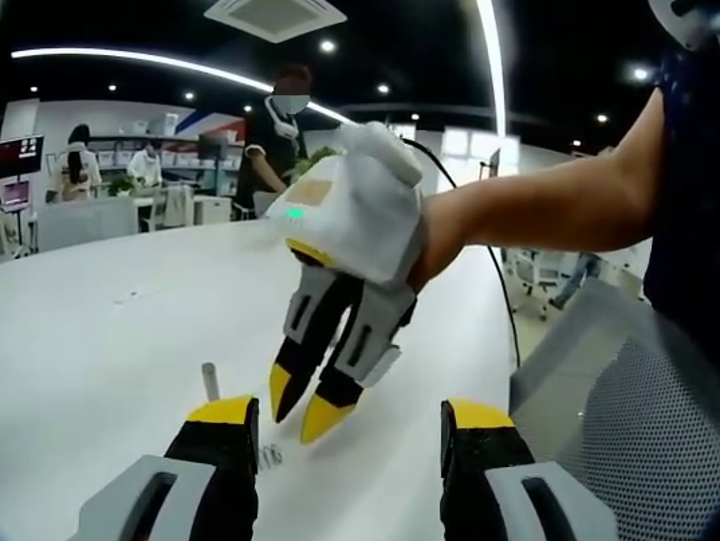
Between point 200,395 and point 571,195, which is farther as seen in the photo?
point 200,395

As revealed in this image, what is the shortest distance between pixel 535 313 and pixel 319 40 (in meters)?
4.226

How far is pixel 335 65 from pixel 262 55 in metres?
1.091

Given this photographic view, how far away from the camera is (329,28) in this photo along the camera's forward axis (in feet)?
7.969

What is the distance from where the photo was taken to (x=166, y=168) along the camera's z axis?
12.814ft

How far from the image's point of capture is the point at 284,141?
1.301m

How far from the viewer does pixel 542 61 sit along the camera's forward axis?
207.4 centimetres

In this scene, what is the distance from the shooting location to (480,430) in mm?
80

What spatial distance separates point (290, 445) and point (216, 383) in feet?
0.258

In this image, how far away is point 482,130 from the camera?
177.92 inches

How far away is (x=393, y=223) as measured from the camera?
137 millimetres

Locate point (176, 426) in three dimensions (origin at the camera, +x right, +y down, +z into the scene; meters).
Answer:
(-0.158, 0.135, 0.180)

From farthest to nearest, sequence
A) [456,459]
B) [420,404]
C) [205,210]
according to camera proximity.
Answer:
[205,210]
[420,404]
[456,459]

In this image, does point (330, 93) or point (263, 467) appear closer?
point (263, 467)

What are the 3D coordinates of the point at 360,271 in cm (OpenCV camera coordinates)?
(0.0, 0.1, 14.2)

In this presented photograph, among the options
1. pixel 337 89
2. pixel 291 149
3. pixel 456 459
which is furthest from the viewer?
pixel 337 89

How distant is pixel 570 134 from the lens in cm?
353.5

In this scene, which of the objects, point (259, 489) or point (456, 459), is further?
point (259, 489)

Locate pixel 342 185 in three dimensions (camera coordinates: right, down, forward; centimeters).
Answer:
(-0.8, -3.9, 12.7)

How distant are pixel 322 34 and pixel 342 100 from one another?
203.5cm

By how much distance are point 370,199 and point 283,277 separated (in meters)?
0.512

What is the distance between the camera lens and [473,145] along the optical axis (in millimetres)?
4654

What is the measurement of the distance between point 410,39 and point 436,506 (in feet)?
12.313
